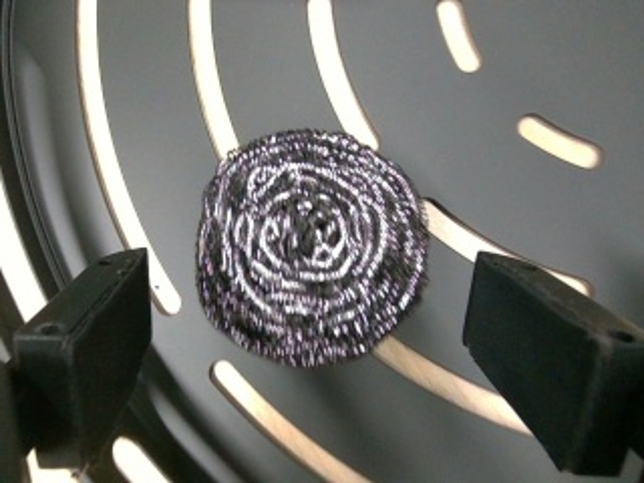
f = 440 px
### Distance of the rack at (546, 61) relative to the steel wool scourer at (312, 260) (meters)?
0.102

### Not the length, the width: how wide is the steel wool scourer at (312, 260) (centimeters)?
5.5

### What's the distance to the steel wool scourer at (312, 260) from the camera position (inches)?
3.9

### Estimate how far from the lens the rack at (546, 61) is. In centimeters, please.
13.3

